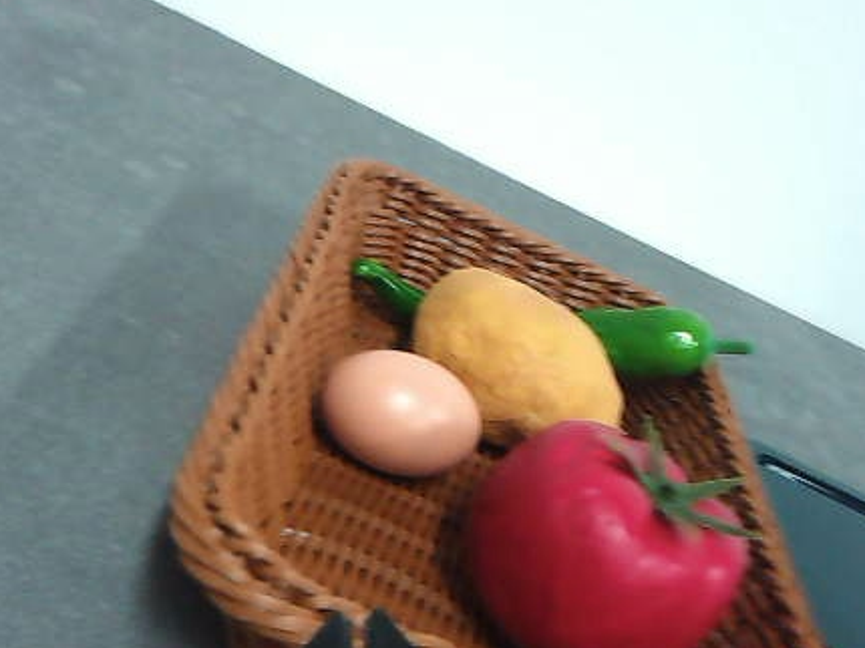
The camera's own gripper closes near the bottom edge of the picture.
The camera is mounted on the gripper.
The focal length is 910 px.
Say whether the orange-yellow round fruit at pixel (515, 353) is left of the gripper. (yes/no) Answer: no
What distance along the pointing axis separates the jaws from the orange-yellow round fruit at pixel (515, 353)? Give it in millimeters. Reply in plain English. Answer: To be level with the orange-yellow round fruit at pixel (515, 353), the gripper must still advance 226 mm.
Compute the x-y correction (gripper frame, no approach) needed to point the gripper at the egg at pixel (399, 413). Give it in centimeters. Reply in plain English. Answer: The in-plane displacement from the gripper axis to the egg at pixel (399, 413) amounts to 1.3 cm to the right and 3.6 cm down.
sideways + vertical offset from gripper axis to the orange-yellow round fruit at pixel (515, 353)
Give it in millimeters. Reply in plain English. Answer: The in-plane displacement from the gripper axis to the orange-yellow round fruit at pixel (515, 353) amounts to 58 mm to the right and 26 mm down.
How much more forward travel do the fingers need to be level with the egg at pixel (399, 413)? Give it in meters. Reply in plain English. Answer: Ignoring sideways offset, the egg at pixel (399, 413) is ahead of the fingertips along the approach axis by 0.186 m.
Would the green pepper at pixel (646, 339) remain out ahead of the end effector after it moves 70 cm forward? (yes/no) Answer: no
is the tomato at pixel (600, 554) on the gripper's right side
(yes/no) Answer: yes
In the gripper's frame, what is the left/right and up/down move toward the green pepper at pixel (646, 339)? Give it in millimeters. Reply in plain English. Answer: Aligning the claw with the green pepper at pixel (646, 339) in the end effector's frame takes 124 mm to the right and 36 mm down.
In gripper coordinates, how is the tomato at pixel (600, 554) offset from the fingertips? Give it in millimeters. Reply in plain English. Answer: In gripper coordinates, the offset from the fingertips to the tomato at pixel (600, 554) is 65 mm to the right, 52 mm down and 118 mm forward.
